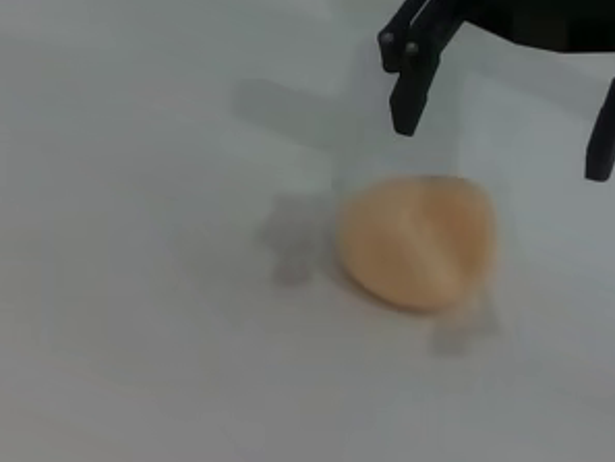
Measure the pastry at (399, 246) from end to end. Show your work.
Real size ≈ 6.5 cm
Edge pixels: (334, 246), (495, 246)
Size in pixels = 495 − 334 = 161 px
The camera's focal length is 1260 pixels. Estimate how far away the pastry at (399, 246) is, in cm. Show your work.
Distance = focal length × real size ÷ size in pixels = 1260 × 6.5 ÷ 161 = 50.9 cm
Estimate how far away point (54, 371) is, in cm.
41.7
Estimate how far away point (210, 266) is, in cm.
48.9
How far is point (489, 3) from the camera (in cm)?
47.1
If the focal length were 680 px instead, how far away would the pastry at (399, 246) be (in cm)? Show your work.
Distance = focal length × real size ÷ size in pixels = 680 × 6.5 ÷ 161 = 27.5 cm
